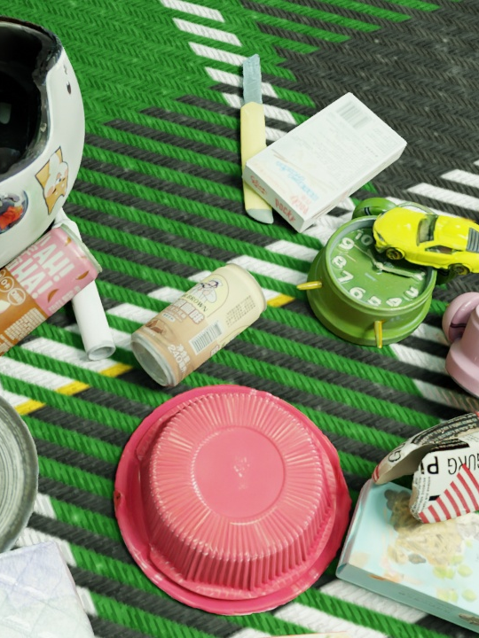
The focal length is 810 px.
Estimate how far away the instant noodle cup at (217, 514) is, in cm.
64.7
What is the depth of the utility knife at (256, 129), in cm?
84.4
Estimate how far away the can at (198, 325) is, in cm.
71.5
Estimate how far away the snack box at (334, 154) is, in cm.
81.9
